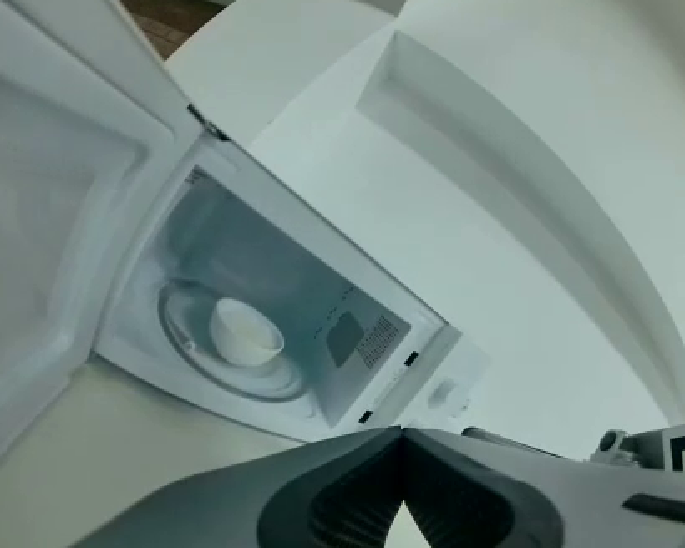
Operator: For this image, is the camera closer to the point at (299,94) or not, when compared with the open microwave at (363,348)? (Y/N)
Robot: N
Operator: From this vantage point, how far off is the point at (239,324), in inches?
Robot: Depth: 12.3in.
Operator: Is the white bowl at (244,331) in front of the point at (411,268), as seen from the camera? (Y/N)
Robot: Y
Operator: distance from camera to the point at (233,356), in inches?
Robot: Roughly 11.3in from the viewpoint.
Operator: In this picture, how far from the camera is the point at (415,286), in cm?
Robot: That's 57.4cm.
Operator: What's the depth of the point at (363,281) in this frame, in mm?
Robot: It's about 258mm away.
